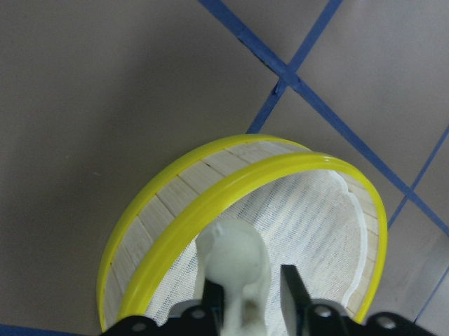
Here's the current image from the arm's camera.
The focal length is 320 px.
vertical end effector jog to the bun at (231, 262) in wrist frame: up: 1.6 centimetres
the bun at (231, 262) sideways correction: left: 1.0 centimetres
